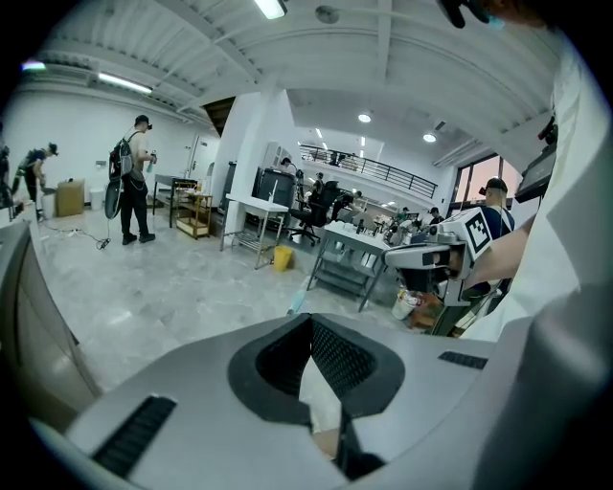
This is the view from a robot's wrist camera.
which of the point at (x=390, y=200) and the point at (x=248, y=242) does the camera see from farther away point at (x=390, y=200)
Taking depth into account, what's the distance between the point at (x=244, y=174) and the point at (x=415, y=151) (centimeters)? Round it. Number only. 641
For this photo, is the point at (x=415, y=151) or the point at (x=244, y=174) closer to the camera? point at (x=244, y=174)
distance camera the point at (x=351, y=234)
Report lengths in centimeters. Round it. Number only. 150
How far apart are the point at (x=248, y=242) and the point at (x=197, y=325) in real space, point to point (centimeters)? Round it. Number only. 140
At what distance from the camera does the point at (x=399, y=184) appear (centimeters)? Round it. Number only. 530
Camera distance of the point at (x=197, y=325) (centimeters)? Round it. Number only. 81
